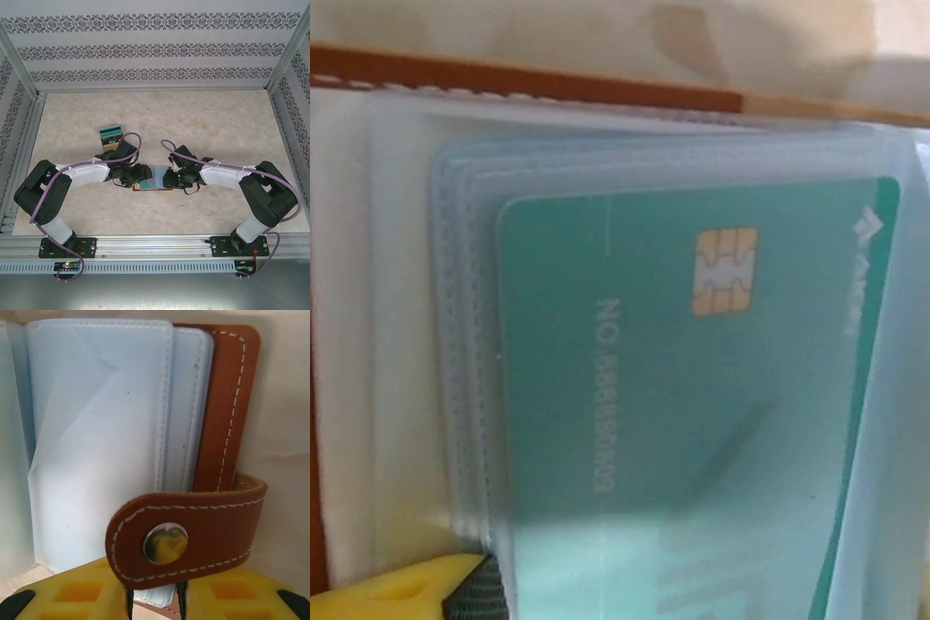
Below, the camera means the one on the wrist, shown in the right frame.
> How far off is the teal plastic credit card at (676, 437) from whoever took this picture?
~0.094 m
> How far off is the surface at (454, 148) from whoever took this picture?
~0.074 m
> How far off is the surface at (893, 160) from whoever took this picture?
~0.099 m
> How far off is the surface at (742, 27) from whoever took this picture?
~0.094 m
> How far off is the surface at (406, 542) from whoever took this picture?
~0.086 m
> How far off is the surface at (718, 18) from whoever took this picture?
~0.092 m
